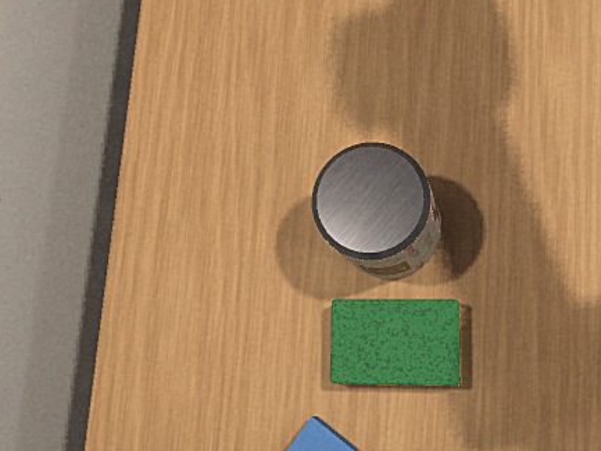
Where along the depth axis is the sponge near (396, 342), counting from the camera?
Its depth is about 26.8 inches.
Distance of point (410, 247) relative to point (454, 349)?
It comes to 3.7 inches.
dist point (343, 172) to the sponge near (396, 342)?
Just about 5.1 inches.
